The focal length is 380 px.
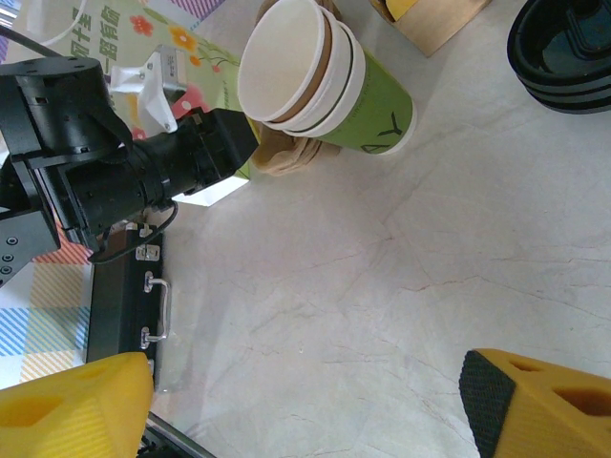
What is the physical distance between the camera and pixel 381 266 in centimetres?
34.6

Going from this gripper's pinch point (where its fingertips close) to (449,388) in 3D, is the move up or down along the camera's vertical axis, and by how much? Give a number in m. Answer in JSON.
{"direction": "down", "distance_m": 0.088}

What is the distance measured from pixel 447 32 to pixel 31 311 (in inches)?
32.56

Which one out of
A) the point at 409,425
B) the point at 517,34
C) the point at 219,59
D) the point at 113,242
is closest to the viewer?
the point at 517,34

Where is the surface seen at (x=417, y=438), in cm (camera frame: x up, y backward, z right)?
(-16.9, -30.2, 9.5)

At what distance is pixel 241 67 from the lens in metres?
0.293

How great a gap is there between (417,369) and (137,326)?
0.494 m

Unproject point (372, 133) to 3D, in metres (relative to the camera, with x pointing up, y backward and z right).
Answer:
(0.078, -0.301, 0.058)

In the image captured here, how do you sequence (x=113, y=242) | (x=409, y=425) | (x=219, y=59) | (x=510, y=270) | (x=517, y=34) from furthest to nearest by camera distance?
1. (x=113, y=242)
2. (x=219, y=59)
3. (x=409, y=425)
4. (x=510, y=270)
5. (x=517, y=34)

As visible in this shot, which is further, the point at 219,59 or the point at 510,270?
the point at 219,59

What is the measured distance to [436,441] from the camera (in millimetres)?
290

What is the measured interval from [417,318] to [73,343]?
0.740 metres

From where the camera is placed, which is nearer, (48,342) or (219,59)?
(219,59)

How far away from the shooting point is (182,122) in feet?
1.074

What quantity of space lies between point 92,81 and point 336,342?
301 millimetres

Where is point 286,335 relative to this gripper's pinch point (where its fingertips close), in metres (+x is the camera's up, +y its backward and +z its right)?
(-0.084, -0.333, -0.018)

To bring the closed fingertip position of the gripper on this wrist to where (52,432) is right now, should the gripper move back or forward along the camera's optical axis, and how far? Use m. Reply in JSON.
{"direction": "back", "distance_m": 0.034}

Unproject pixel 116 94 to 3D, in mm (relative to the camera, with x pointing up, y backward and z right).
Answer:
(141, -388, -192)

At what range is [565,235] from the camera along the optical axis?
0.805 ft

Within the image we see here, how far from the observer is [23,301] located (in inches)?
27.96

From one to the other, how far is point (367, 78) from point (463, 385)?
22.0cm

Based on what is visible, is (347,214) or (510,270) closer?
(510,270)

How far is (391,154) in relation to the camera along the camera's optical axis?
1.155ft

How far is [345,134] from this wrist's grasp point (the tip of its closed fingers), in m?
0.227

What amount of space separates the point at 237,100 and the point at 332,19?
30.6cm

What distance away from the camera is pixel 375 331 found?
1.125 feet

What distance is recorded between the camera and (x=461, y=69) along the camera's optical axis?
312 mm
